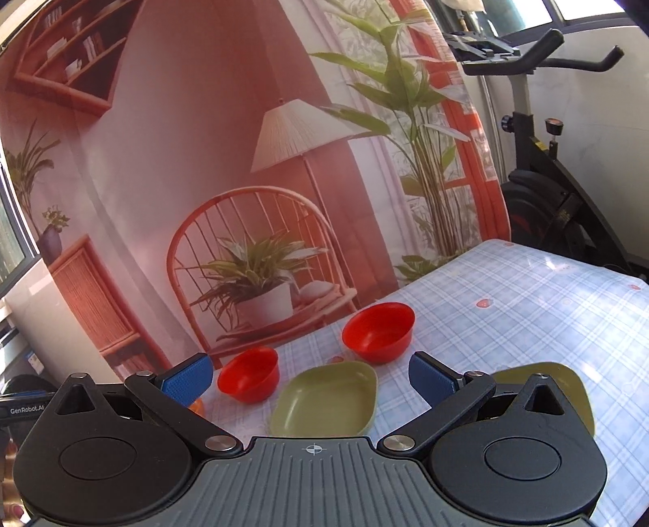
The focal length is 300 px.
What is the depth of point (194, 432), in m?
0.060
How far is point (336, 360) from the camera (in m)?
0.494
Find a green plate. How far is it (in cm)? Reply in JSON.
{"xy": [332, 399], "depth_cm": 40.1}
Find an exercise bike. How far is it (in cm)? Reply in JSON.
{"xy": [553, 215], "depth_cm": 63.0}
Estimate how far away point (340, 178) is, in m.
0.654
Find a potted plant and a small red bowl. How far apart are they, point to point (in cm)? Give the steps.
Potted plant: pixel (255, 280), depth ≈ 70.6 cm
Small red bowl: pixel (379, 333), depth ≈ 49.1 cm
Gap in the image plane ≈ 26.0 cm
Depth gap = 70.6 − 49.1 = 21.5 cm
Straight-line distance = √(gap in the image plane² + depth gap²) = √(26.0² + 21.5²) = 33.7 cm
